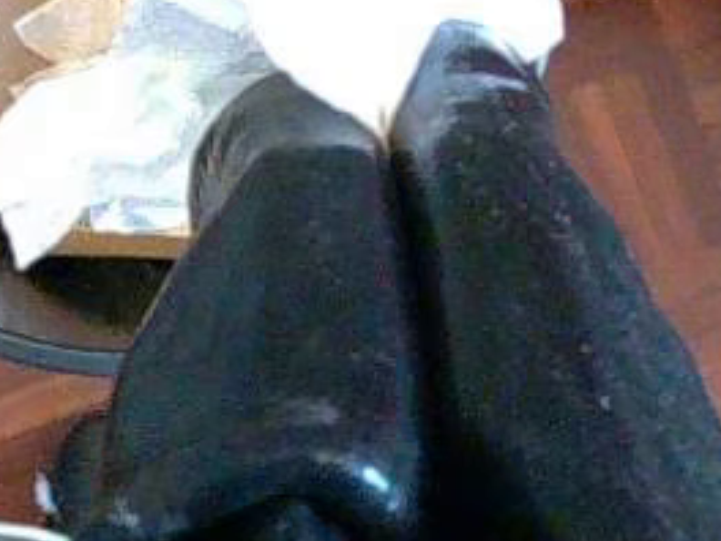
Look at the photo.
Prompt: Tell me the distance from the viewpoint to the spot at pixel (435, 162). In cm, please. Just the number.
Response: 6.8

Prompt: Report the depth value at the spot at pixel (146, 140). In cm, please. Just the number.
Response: 8.8

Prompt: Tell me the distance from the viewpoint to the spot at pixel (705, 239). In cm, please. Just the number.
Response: 70.6

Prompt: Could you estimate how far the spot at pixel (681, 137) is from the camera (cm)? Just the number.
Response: 69.9

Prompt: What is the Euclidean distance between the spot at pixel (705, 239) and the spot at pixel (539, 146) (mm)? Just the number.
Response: 668

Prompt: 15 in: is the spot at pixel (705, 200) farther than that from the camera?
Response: Yes.

